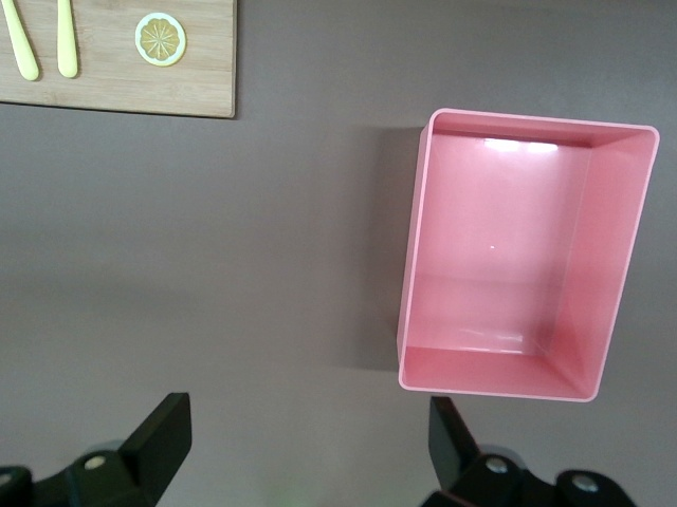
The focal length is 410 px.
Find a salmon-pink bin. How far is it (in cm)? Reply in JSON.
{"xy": [518, 264], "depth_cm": 54.9}
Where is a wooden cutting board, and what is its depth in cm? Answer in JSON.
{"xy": [117, 75], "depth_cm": 49.2}
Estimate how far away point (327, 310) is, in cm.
56.8
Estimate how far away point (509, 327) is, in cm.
56.9
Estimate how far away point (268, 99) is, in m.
0.507
